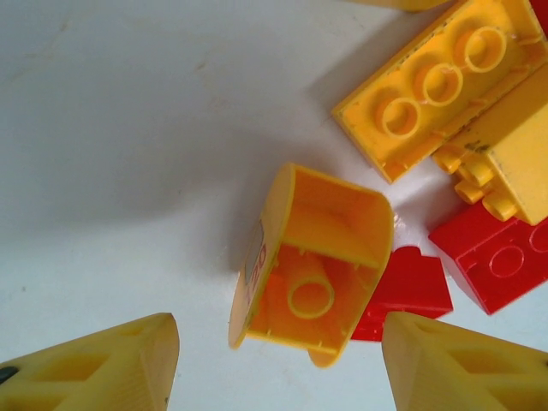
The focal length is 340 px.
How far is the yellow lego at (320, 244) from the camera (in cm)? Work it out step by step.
Physical size ≈ 5.1 cm
Opposite edges: (285, 343), (344, 181)
Size in pixels = √((344 − 285)² + (343 − 181)²) = 172 px
Distance from the camera = focal length × physical size / size in pixels = 340 × 5.1 / 172 = 10.1 cm
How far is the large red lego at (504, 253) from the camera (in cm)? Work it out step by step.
Physical size ≈ 3.6 cm
Opposite edges: (473, 205), (528, 290)
Size in pixels = √((528 − 473)² + (290 − 205)²) = 101 px
Distance from the camera = focal length × physical size / size in pixels = 340 × 3.6 / 101 = 12.1 cm
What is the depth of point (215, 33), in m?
0.107
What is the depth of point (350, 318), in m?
0.098
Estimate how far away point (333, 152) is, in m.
0.123
